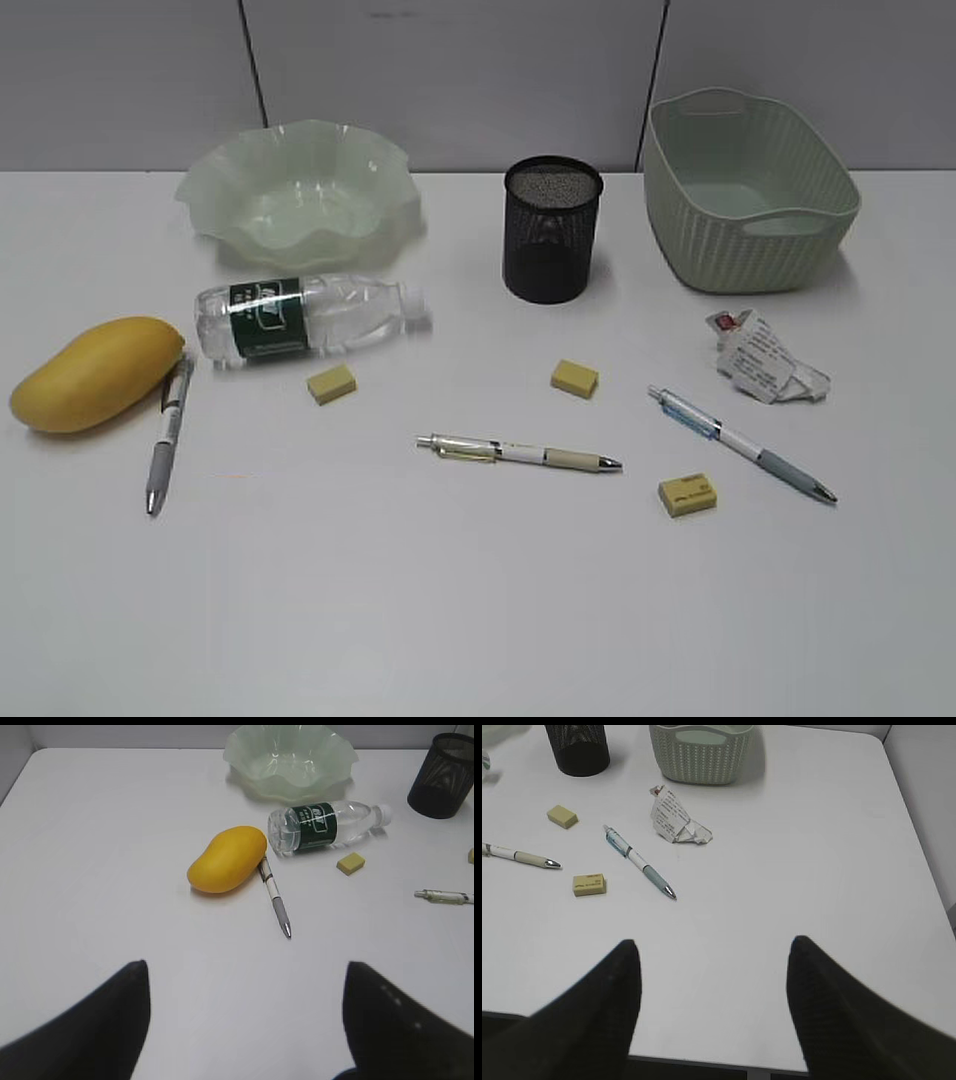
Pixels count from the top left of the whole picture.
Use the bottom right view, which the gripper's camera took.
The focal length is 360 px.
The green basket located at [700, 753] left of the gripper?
yes
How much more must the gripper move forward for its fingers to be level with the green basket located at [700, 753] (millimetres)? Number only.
418
